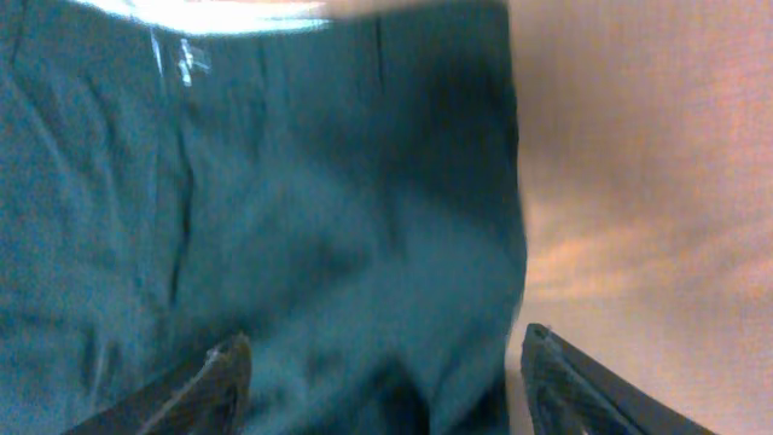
- The gripper must shift which way to line up with the dark fabric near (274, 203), left or right?
- Left, as far as I can tell.
- If we only count the gripper's forward direction, how far is the dark fabric from the fingertips, in centimetres?
- The dark fabric: 14.7 cm.
